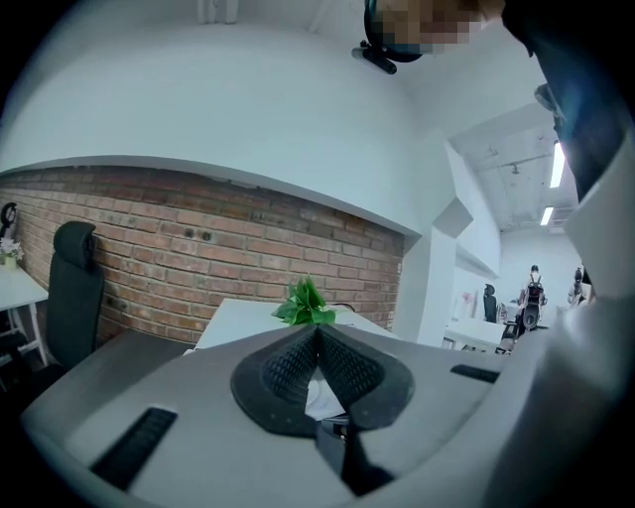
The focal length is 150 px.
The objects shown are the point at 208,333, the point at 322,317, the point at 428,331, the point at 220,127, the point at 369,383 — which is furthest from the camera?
the point at 428,331

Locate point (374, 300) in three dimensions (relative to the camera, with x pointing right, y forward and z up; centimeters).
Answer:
(32.1, 78.7, -27.0)

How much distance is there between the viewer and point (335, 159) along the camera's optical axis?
55.6 centimetres

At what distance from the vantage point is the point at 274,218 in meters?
0.588

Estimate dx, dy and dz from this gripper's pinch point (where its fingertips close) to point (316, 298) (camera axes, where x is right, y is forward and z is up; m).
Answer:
(-0.011, 0.213, -0.049)

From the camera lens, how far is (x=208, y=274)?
485 millimetres

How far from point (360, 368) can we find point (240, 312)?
1.173 ft

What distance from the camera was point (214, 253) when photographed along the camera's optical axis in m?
0.496

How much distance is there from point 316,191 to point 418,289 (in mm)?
762

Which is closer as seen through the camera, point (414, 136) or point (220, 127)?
point (220, 127)

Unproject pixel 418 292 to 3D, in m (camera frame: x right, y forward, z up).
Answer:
(0.577, 0.747, -0.230)

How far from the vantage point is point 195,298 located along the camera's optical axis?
0.459 metres

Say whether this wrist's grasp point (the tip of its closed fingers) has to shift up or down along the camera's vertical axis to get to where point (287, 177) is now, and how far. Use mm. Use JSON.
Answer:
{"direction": "up", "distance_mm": 310}

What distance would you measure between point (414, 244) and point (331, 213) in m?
0.558

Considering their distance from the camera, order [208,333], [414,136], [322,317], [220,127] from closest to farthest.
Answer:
[208,333] → [322,317] → [220,127] → [414,136]

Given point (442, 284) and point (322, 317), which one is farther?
point (442, 284)

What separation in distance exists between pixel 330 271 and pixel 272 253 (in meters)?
0.276

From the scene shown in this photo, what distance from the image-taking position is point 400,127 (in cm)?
78.4

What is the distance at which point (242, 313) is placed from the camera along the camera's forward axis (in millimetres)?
335

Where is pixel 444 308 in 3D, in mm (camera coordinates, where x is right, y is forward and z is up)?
(847, 781, -373)

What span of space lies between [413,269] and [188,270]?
1114 mm

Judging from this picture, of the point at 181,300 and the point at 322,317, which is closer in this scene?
the point at 322,317

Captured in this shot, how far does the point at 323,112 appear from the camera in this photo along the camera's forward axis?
54.6cm

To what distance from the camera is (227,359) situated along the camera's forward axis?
0.191 feet

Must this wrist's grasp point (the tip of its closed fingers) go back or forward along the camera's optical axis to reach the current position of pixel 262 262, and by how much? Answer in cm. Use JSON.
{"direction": "forward", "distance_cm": 45.7}

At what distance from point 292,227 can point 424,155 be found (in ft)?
3.328

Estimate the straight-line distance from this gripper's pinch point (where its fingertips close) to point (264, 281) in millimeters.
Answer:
510
